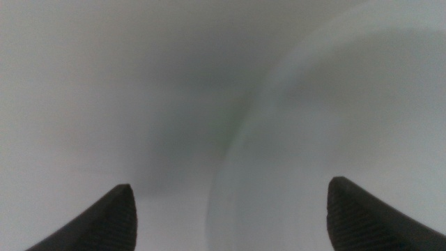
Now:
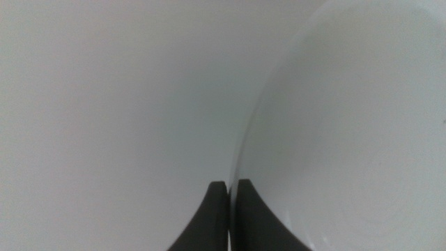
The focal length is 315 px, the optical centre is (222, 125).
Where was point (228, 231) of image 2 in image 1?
on the gripper
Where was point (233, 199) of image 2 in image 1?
on the gripper
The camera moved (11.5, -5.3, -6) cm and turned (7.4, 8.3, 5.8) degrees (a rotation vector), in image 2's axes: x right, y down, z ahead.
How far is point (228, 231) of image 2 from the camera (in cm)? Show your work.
In image 1: it moves with the camera, so can't triangulate
Depth by eye ≈ 10.7 cm
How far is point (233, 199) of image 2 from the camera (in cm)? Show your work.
In image 1: it moves with the camera, so can't triangulate
Depth by eye ≈ 11.5 cm
